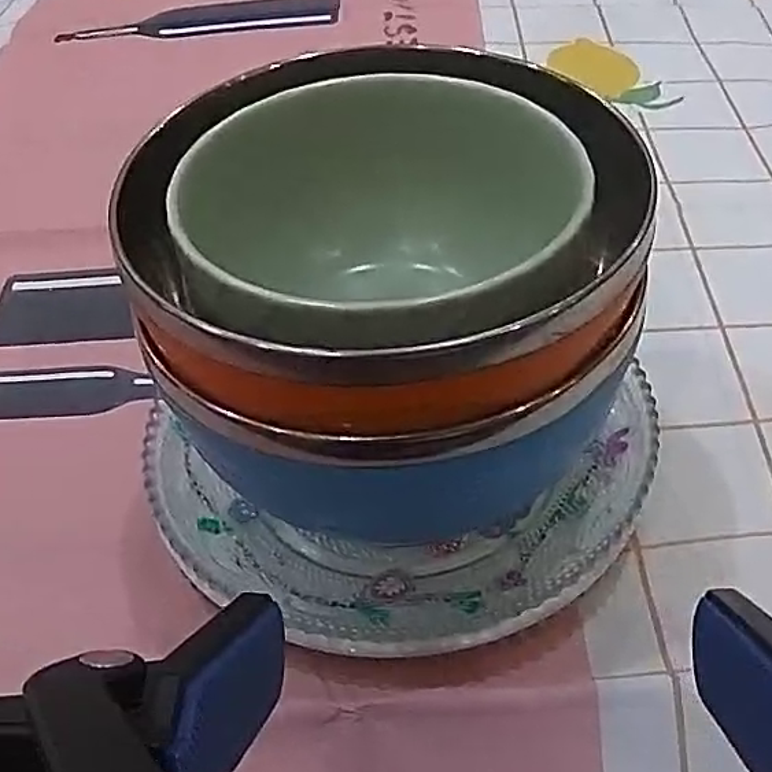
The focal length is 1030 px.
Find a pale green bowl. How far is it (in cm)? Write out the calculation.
Pixel: (372, 210)
Opposite edges: (170, 232), (592, 188)
Apparent span = √((592 − 170)² + (232 − 188)²) = 424 px
True span ≈ 9.6 cm
Depth = focal length × true span ÷ apparent span = 1030 × 9.6 ÷ 424 = 23.3 cm
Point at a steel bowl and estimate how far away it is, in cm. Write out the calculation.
Pixel: (623, 217)
Opposite edges: (110, 215), (654, 215)
Apparent span = 654 − 110 = 544 px
True span ≈ 12.3 cm
Depth = focal length × true span ÷ apparent span = 1030 × 12.3 ÷ 544 = 23.3 cm
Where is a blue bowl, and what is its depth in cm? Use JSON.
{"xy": [455, 495], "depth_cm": 22.6}
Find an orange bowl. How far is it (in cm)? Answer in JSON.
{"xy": [464, 396], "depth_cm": 20.6}
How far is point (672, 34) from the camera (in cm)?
54.0
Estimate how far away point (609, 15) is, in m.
0.555
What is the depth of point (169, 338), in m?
0.207
